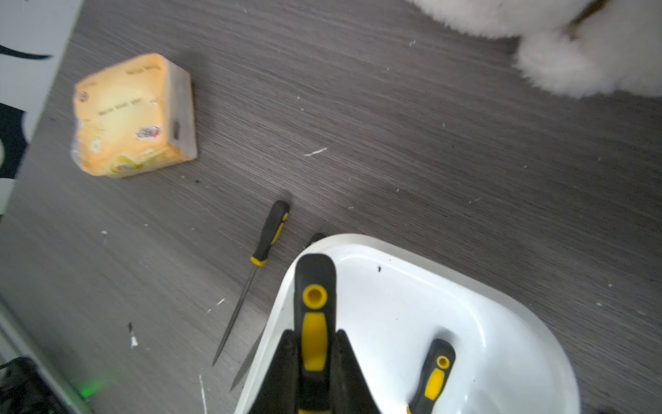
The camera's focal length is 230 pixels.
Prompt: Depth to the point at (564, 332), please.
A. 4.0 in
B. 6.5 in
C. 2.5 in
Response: B. 6.5 in

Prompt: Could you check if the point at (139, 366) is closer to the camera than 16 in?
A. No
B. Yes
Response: B. Yes

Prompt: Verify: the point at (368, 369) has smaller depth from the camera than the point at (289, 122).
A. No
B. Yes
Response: B. Yes

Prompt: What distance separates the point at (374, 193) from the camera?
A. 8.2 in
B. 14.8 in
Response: A. 8.2 in

